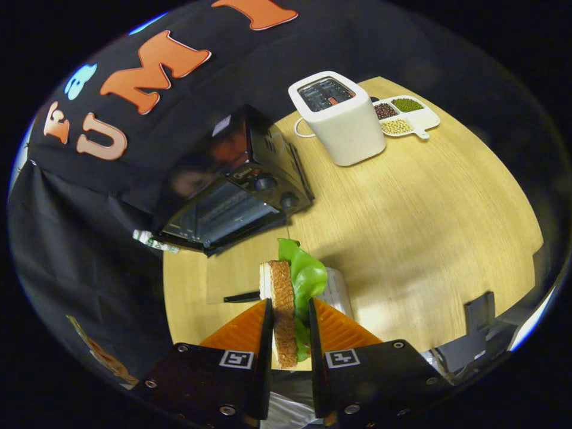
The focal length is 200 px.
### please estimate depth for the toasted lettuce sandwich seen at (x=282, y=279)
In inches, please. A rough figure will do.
I'd say 6 inches.

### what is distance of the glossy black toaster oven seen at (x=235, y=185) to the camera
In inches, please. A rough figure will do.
Close to 11 inches.

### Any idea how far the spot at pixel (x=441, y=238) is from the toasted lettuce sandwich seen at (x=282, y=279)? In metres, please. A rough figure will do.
About 0.27 metres apart.

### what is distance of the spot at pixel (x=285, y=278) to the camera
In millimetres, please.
143 millimetres or so.

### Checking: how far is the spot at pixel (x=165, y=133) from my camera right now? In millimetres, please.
Looks like 599 millimetres.

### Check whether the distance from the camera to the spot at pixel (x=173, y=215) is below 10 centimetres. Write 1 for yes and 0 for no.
0

